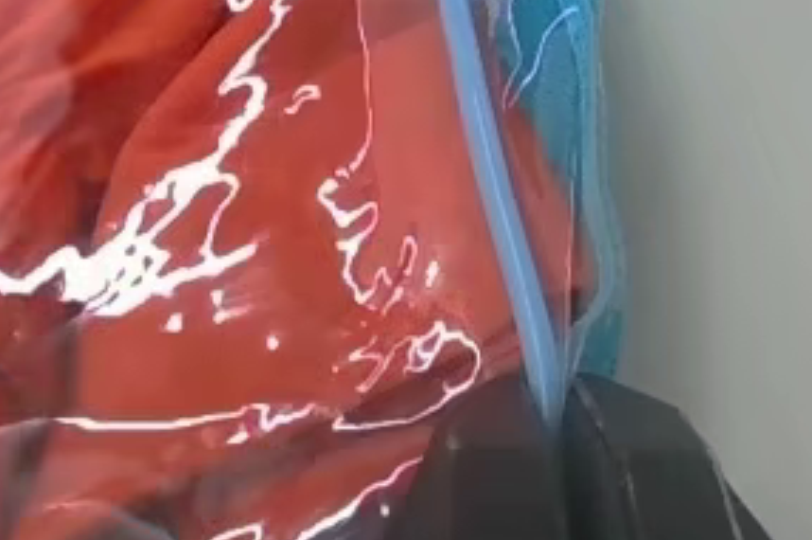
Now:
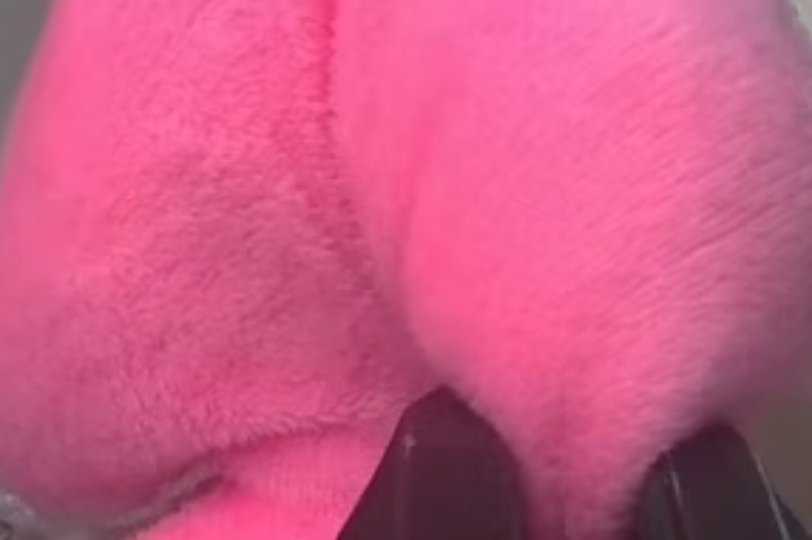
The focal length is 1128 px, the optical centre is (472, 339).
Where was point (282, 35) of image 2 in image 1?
out of view
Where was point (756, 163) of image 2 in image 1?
out of view
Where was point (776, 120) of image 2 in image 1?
out of view
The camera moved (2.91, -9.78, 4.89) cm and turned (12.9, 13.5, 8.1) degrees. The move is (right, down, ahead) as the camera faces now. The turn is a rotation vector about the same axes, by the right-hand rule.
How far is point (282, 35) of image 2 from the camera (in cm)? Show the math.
Match in image 1: out of view, so can't triangulate
Estimated depth ≈ 9.6 cm
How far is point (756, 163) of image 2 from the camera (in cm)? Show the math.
Match in image 1: out of view, so can't triangulate
Estimated depth ≈ 7.5 cm
